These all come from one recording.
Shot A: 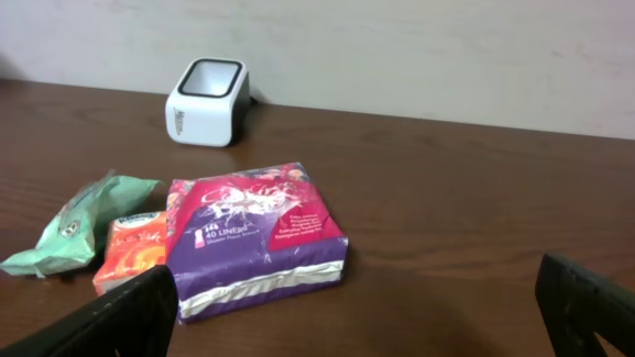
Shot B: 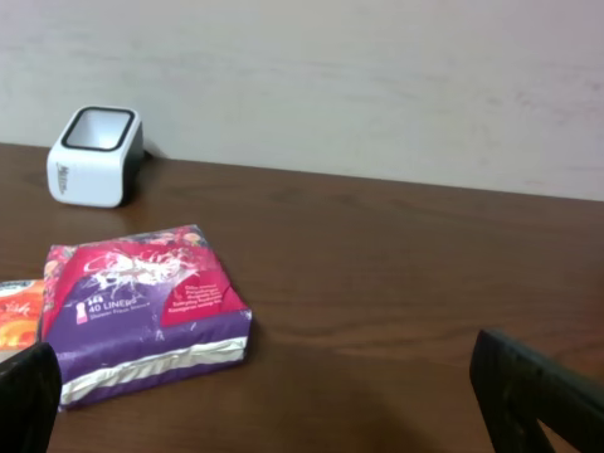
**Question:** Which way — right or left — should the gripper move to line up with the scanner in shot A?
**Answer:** Left

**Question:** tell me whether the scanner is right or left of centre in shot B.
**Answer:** Left

